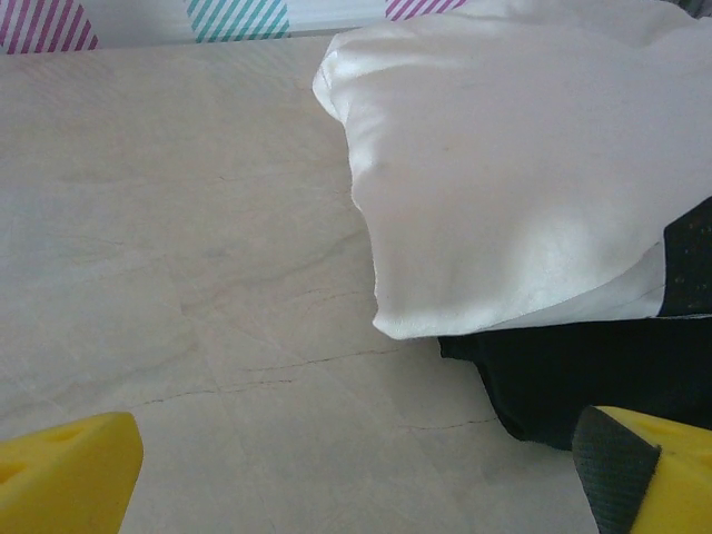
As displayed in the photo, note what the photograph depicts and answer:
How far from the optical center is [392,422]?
0.533ft

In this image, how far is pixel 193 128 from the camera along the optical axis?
29.6 cm

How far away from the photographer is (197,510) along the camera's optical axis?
14.6cm

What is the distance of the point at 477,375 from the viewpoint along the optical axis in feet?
0.56

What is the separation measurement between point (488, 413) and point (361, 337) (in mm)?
58

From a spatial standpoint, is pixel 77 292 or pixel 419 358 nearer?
pixel 419 358

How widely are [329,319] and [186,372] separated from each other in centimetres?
6.3

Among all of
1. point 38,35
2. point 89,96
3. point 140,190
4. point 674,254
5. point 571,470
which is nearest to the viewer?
point 674,254

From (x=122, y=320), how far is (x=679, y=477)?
0.663 feet

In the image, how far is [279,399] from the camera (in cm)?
17.0

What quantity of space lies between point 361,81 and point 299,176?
0.08 meters

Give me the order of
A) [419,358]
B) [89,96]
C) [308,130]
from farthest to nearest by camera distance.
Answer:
[89,96], [308,130], [419,358]

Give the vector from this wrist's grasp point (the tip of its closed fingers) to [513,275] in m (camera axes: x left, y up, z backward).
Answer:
(-0.047, 0.033, -0.036)

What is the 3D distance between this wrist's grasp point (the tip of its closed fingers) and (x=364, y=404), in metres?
0.08

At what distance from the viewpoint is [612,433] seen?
3.18 inches

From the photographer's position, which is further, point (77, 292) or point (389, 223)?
point (77, 292)

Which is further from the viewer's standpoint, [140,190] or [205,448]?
[140,190]

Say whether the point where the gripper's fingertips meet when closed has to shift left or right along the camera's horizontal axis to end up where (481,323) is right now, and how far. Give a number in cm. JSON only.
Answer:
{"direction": "right", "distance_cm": 3.9}

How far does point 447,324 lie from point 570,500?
7.4cm

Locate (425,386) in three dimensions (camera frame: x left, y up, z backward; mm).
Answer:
(-29, -46, -171)

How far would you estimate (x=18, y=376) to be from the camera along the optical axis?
182mm

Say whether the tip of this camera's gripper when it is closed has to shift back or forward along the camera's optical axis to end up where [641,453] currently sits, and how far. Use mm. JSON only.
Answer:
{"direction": "back", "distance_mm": 19}

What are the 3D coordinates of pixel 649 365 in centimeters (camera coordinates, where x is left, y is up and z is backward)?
(-9.4, -3.1, -13.7)

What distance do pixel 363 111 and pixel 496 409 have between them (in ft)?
0.40

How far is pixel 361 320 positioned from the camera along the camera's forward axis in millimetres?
191

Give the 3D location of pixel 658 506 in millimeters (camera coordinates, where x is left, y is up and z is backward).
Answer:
(-49, -38, -70)

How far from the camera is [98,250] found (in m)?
0.23
